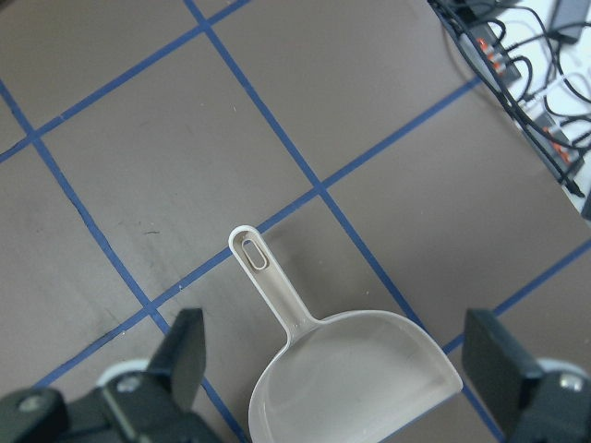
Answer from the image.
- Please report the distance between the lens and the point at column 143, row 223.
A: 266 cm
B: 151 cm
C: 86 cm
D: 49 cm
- D
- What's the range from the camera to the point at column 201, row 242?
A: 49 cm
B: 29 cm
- A
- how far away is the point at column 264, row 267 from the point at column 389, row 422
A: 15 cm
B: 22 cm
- B
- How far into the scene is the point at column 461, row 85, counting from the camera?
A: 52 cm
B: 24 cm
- A
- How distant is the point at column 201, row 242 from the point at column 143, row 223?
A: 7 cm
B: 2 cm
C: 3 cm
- A
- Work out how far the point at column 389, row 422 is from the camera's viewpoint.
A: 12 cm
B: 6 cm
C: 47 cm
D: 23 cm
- C
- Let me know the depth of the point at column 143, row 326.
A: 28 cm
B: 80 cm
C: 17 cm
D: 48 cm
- D
